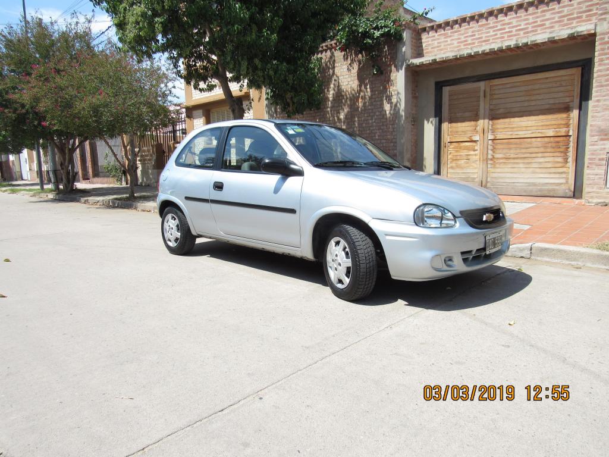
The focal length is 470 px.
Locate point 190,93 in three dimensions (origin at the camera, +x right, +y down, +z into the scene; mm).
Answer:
(-4584, -5393, 18656)

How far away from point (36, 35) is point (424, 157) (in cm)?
1317

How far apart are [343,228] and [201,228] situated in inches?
92.6

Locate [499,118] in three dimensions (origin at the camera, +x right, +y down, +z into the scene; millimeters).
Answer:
(4389, -2465, 10469)

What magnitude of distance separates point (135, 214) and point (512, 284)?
978 cm

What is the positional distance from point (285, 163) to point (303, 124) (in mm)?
945

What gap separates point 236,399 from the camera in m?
2.72

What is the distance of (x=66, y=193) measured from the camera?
18.3m

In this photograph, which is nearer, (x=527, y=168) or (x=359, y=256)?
(x=359, y=256)

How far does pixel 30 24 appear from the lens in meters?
15.7

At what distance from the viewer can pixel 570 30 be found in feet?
28.6

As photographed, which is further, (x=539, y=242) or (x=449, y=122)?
(x=449, y=122)

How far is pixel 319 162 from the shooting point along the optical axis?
475cm

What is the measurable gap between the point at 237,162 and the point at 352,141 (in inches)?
53.6

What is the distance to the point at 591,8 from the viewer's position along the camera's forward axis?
29.4 ft

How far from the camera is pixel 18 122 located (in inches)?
627

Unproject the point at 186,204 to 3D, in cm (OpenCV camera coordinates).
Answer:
(-152, -30, 602)

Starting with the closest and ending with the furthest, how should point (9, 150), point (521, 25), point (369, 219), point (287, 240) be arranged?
point (369, 219)
point (287, 240)
point (521, 25)
point (9, 150)

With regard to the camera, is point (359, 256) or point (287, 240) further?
point (287, 240)

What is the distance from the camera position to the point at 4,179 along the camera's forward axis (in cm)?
3975

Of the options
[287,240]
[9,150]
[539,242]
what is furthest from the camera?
[9,150]

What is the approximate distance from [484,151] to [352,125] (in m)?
3.65

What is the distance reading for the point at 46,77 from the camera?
1480cm
